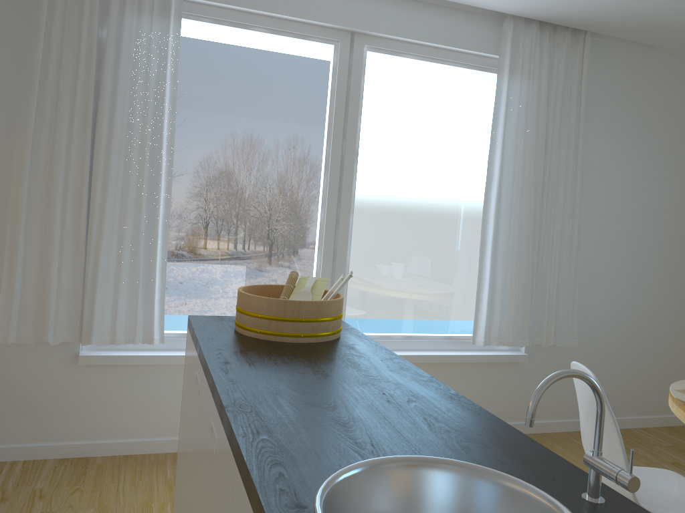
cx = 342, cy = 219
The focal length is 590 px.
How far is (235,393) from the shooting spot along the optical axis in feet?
4.46

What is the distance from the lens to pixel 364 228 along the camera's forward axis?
144 inches

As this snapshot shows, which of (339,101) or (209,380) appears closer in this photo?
(209,380)

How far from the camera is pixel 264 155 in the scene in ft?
11.2

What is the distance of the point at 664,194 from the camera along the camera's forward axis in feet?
14.1

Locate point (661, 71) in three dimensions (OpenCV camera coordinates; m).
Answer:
(2.28, -1.05, 4.23)

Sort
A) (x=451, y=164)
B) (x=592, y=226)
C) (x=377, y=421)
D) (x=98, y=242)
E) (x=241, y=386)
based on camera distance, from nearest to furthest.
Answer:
(x=377, y=421) < (x=241, y=386) < (x=98, y=242) < (x=451, y=164) < (x=592, y=226)

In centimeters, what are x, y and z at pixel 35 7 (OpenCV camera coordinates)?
(-149, -103, 288)

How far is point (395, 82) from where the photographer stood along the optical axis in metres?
3.67

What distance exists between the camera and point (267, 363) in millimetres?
1645

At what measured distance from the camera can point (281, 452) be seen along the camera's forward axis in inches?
41.6

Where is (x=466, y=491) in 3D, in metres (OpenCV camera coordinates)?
(0.22, 0.48, 1.05)

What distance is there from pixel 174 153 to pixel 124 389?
1297mm

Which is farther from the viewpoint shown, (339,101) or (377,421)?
(339,101)

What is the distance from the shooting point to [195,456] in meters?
1.68

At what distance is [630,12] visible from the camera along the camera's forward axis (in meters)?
3.50

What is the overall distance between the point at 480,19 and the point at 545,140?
2.93 ft

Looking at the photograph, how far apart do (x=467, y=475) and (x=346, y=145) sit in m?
2.66

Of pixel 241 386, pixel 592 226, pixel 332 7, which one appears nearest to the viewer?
pixel 241 386

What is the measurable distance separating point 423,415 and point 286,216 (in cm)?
228

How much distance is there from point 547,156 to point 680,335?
1805 mm

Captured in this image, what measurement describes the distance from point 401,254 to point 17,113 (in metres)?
2.27

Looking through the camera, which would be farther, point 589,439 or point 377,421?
point 589,439
